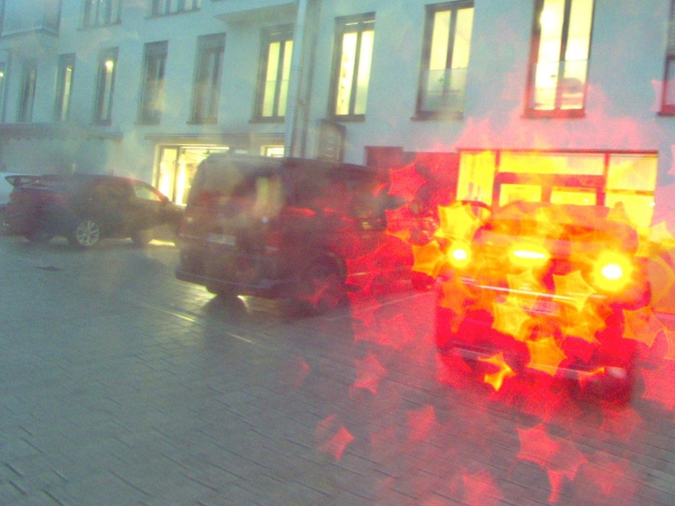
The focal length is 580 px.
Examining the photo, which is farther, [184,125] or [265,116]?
[184,125]

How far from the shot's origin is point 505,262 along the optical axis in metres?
4.75

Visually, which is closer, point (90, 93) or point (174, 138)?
point (174, 138)

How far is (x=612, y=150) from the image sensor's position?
997cm

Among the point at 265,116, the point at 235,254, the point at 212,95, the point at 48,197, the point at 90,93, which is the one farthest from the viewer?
the point at 90,93

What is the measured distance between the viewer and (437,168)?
12.1 m

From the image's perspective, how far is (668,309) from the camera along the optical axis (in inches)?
355

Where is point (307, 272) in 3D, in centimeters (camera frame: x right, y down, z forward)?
(-37, 23, 727)

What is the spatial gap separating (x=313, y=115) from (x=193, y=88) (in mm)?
4712

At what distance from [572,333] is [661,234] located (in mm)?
6099

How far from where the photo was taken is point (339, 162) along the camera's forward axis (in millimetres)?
13455

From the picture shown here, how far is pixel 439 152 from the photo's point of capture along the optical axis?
1210 cm

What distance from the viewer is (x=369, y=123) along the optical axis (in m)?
13.2

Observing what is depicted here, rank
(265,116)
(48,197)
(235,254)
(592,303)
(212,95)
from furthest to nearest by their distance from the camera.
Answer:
1. (212,95)
2. (265,116)
3. (48,197)
4. (235,254)
5. (592,303)

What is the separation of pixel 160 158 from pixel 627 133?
13.3 m

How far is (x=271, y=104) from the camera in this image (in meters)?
15.3

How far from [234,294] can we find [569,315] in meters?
4.20

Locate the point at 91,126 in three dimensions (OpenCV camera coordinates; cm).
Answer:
(-816, -406, 2011)

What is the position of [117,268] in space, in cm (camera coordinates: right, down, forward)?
(-375, 25, 1039)

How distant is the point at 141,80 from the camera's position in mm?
18562

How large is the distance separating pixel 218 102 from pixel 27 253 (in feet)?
21.5

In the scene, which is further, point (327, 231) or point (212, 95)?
point (212, 95)

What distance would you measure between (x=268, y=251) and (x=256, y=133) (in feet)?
29.2
